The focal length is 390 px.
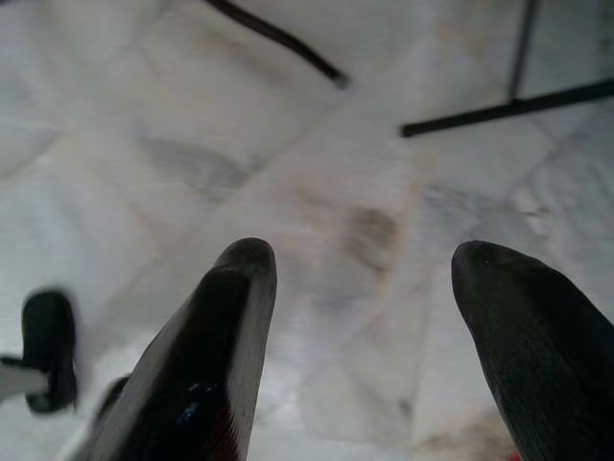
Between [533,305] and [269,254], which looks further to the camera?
[269,254]

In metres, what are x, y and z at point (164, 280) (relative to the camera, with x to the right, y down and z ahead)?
(-0.242, 0.088, 0.646)

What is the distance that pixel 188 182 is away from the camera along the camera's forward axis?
26.00 inches

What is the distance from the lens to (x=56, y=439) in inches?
24.51

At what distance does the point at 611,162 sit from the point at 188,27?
85.4cm

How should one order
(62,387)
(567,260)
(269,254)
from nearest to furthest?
(269,254)
(62,387)
(567,260)

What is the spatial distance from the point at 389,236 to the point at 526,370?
0.608 metres

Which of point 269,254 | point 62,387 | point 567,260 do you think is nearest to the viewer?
point 269,254

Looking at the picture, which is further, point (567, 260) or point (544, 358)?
point (567, 260)

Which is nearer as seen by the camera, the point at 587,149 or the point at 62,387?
the point at 62,387

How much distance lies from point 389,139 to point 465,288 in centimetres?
63.5

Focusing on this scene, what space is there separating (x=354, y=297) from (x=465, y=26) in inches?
24.89

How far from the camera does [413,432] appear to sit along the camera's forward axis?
2.139ft

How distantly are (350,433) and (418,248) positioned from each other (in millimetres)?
333

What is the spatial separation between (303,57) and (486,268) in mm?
653

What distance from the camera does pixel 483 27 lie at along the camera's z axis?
827 millimetres

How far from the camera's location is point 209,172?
66.4 centimetres

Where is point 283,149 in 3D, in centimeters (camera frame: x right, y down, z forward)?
(-4.4, -13.8, 67.6)

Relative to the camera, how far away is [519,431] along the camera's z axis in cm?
7.1

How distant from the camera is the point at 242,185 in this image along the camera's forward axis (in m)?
0.664

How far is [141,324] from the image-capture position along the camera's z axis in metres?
0.639

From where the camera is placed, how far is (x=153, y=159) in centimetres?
66.4

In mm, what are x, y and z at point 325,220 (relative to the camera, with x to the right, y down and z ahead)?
(29, -13, 664)
